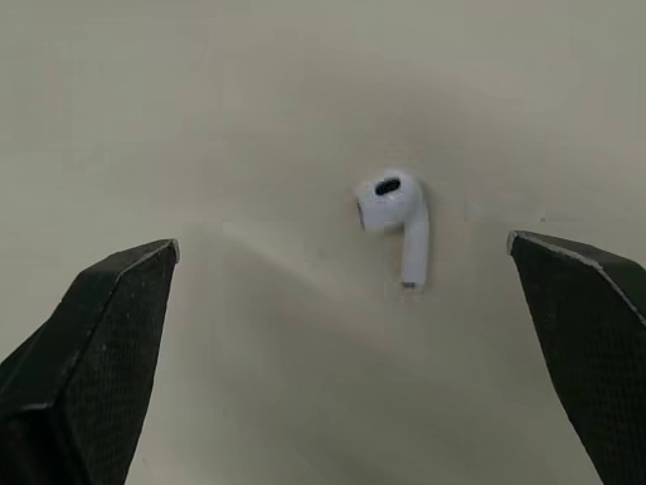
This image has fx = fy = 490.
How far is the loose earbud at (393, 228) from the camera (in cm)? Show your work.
Actual size ≈ 1.7 cm
Endpoints: (364, 228), (428, 228)
Size in the image = 428 - 364 = 64 px
Distance = focal length * actual size / size in the image = 490 * 1.7 / 64 = 13.0 cm
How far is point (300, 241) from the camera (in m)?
0.132
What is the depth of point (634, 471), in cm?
6.4
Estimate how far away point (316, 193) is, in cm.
13.4
